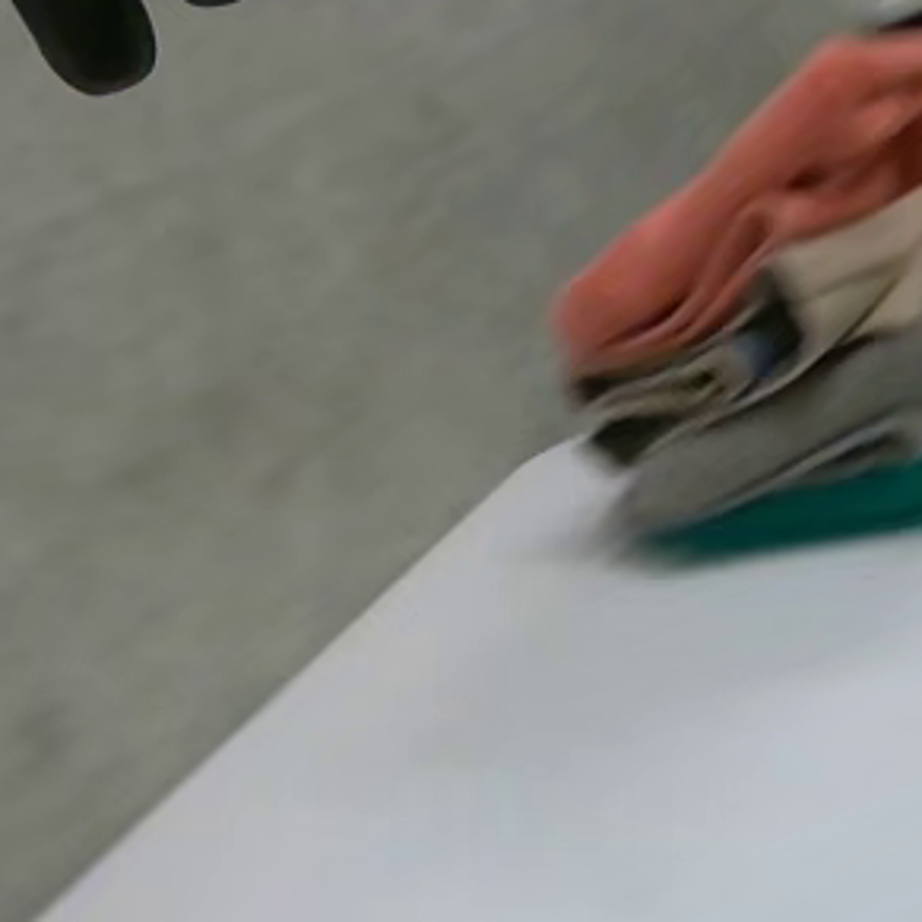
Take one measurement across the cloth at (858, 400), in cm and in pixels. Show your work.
Physical span: about 5.4 cm
Opposite edges: (834, 359), (894, 460)
Span in the image = sqrt((894 - 834)^2 + (460 - 359)^2) = 117 px
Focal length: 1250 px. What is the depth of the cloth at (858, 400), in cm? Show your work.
Depth = focal length * physical span / span in the image = 1250 * 5.4 / 117 = 57.7 cm
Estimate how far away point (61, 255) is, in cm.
69.3
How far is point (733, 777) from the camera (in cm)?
46.0
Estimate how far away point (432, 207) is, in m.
0.943
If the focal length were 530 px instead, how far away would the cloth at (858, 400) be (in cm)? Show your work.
Depth = focal length * physical span / span in the image = 530 * 5.4 / 117 = 24.5 cm
